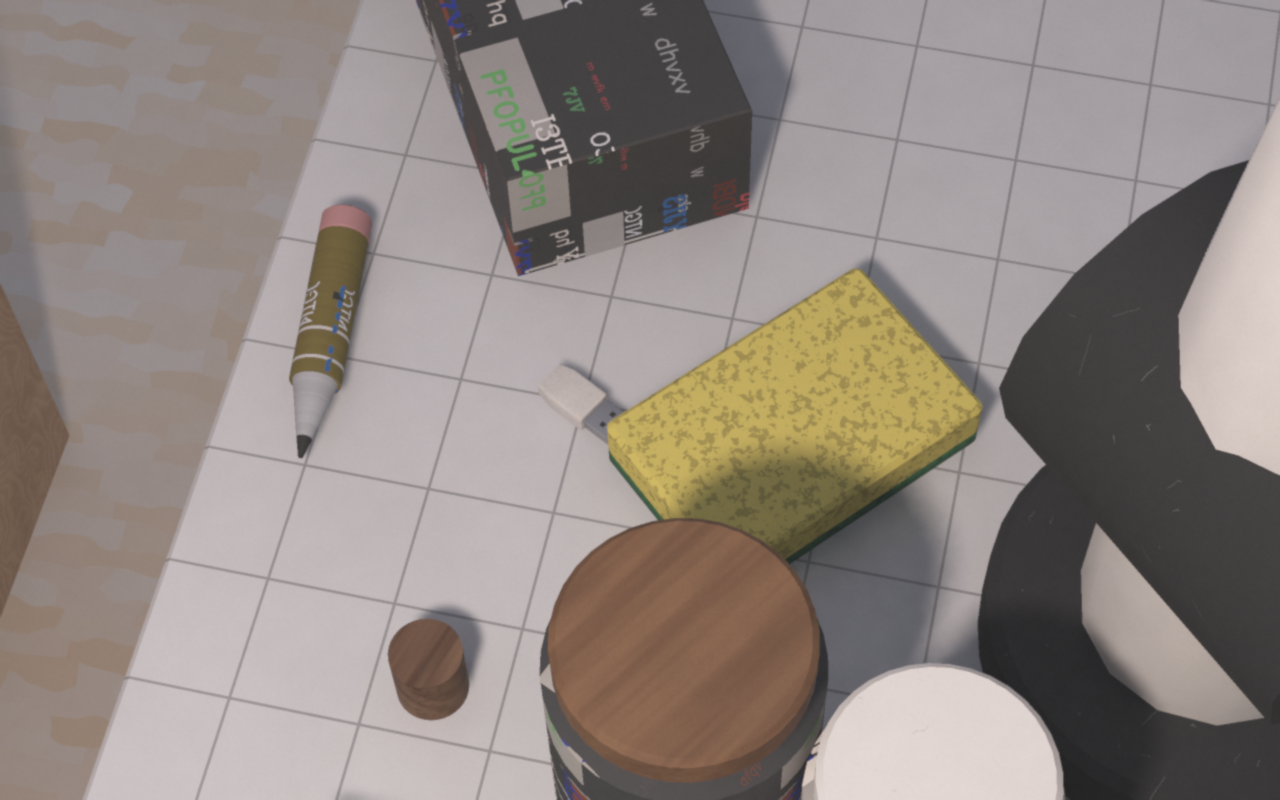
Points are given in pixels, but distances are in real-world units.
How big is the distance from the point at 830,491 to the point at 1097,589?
0.343 ft

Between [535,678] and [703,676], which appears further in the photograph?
[535,678]

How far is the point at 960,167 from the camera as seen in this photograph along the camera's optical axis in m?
0.938

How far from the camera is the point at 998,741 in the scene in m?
0.680

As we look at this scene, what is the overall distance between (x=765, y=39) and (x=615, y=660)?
359 millimetres

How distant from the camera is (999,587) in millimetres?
815

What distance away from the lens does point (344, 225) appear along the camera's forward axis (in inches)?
35.75

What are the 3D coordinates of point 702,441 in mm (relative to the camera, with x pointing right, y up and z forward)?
(21, -14, 855)

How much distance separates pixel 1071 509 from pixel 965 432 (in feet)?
0.181

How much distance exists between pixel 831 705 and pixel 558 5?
10.59 inches

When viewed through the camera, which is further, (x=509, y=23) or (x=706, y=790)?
(x=509, y=23)

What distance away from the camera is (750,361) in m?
0.870

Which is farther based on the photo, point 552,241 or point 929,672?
point 552,241

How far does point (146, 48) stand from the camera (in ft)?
5.860

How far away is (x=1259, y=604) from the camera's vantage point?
663 millimetres

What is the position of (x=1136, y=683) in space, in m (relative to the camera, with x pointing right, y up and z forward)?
(0.157, -0.090, 0.791)

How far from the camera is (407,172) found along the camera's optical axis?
94.1 centimetres
